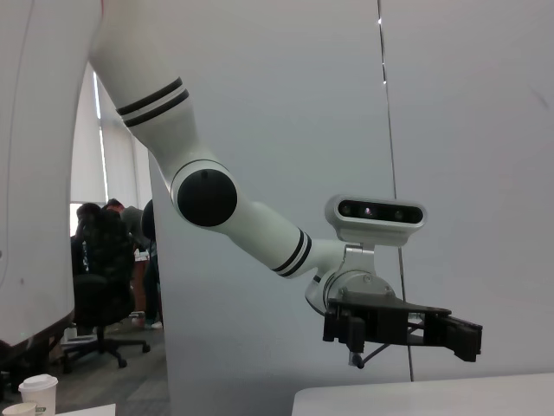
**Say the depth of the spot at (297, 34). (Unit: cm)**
roughly 87.0cm

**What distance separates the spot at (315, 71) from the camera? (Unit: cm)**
roughly 86.8cm

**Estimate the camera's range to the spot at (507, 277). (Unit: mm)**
roughly 836mm

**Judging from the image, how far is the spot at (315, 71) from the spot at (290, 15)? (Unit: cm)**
roughly 10.2cm

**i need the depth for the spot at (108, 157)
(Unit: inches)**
roughly 165.3in

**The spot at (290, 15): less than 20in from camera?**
nope

